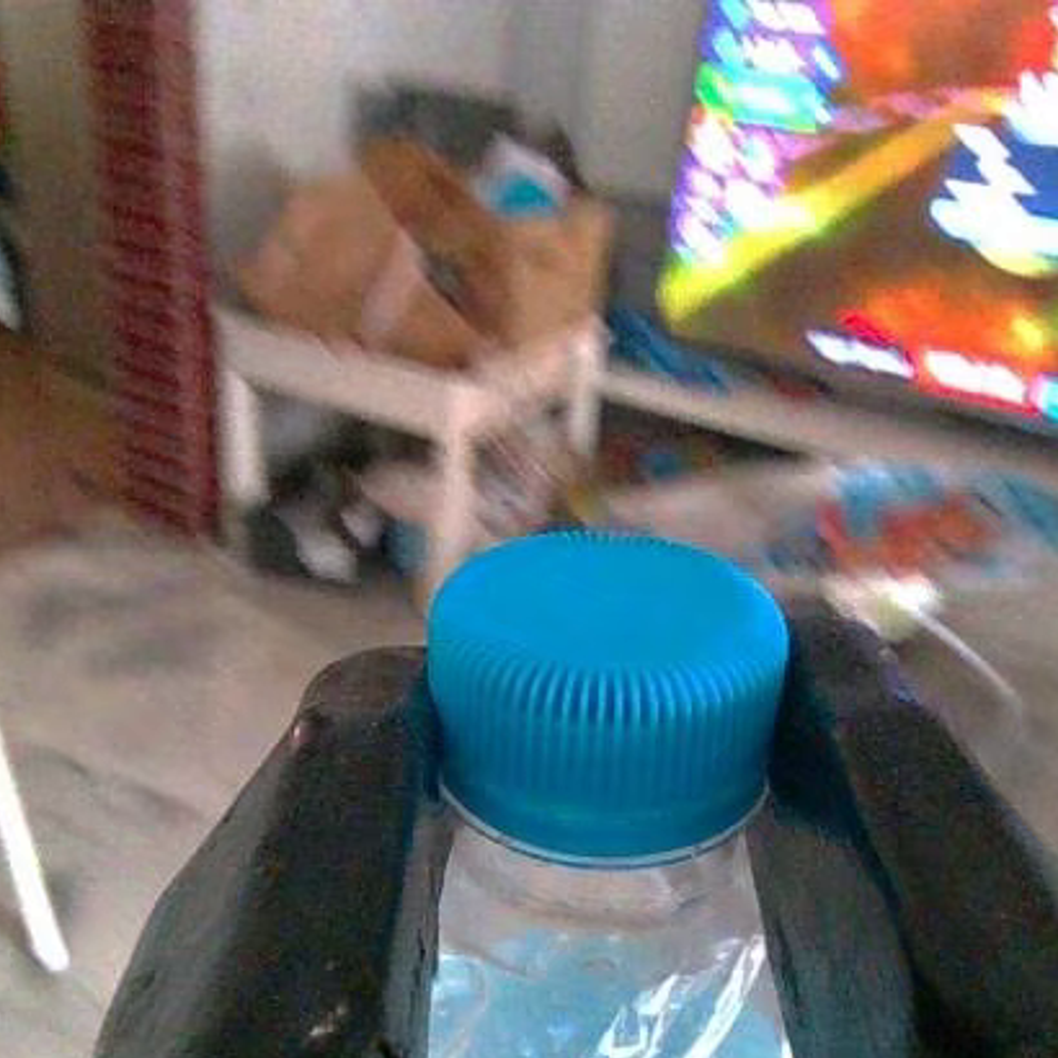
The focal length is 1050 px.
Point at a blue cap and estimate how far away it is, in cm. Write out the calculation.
Position in the image: (605, 664)
Edge pixels: (434, 699), (778, 699)
Size in the image = 778 − 434 = 344 px
True size ≈ 2.7 cm
Distance from the camera = focal length × true size / size in the image = 1050 × 2.7 / 344 = 8.2 cm
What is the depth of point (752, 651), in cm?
8.1
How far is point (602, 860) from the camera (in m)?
0.082
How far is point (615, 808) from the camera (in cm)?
7.9
